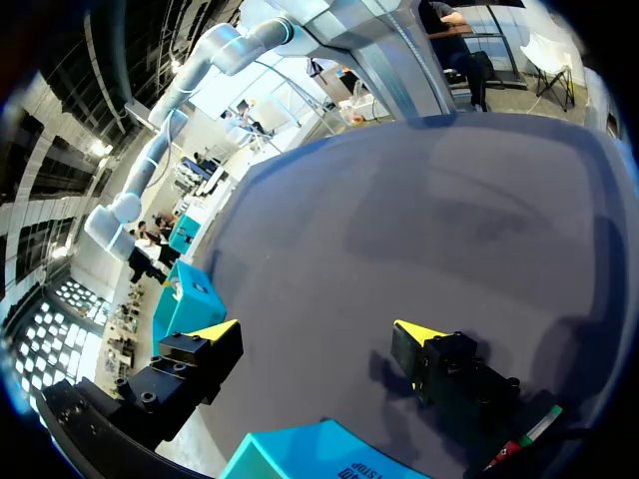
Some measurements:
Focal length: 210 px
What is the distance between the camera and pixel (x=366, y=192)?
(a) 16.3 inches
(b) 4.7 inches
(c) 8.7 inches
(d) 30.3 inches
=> a
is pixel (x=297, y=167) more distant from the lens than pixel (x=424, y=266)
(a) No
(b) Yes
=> b
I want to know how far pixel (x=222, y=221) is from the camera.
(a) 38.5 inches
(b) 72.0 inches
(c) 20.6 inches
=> a
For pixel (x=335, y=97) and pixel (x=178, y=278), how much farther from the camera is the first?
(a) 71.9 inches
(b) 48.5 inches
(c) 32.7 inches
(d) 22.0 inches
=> a
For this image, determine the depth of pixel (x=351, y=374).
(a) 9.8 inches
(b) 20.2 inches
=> a
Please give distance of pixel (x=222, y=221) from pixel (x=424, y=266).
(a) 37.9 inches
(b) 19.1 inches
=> a
